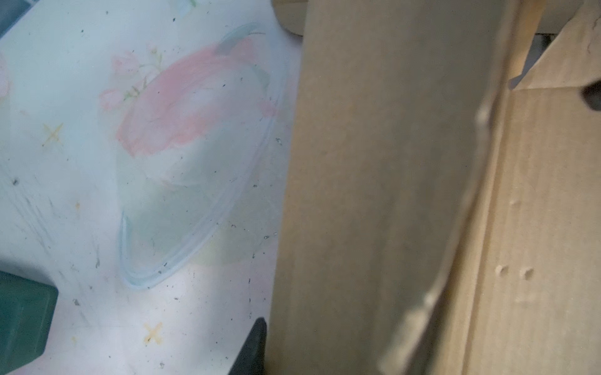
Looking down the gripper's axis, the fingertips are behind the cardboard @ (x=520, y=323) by 38 mm.
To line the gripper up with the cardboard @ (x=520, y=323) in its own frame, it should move 169 mm right and 53 mm down.
